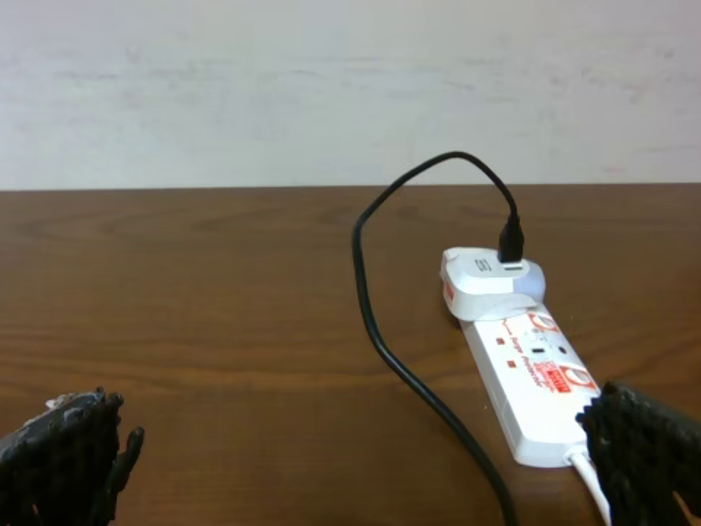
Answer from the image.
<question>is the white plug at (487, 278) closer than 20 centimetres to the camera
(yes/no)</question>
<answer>No</answer>
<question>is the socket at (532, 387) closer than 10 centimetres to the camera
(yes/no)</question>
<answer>No</answer>
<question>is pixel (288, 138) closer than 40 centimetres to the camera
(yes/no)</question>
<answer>No</answer>
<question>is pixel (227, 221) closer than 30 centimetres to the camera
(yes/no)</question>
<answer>No</answer>
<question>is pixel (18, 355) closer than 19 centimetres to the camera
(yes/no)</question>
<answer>No</answer>
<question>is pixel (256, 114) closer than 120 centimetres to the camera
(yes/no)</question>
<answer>Yes</answer>
